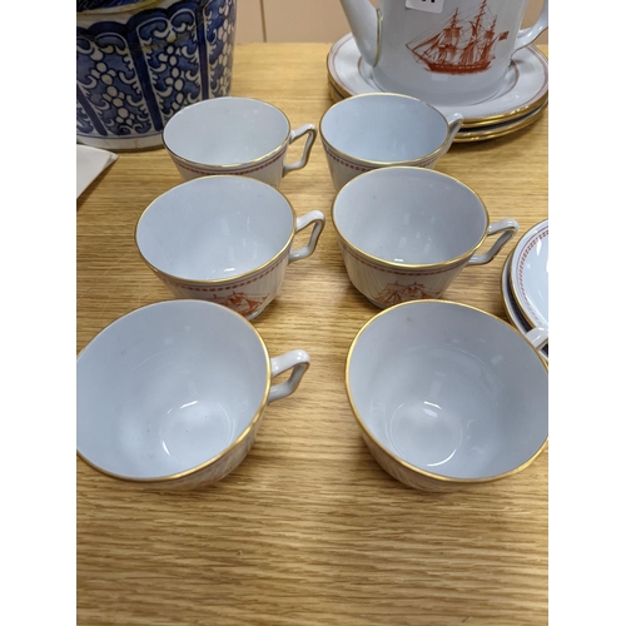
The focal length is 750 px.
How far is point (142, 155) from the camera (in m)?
0.496
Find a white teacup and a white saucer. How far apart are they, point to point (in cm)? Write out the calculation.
White teacup: at (177, 393), depth ≈ 38.5 cm
White saucer: at (490, 110), depth ≈ 48.2 cm
Offset across the image ≈ 25.3 cm
Depth offset = 48.2 − 38.5 = 9.7 cm
Total distance = √(offset across the image² + depth offset²) = √(25.3² + 9.7²) = 27.1 cm
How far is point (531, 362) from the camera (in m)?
0.338
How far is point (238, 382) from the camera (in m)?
0.368
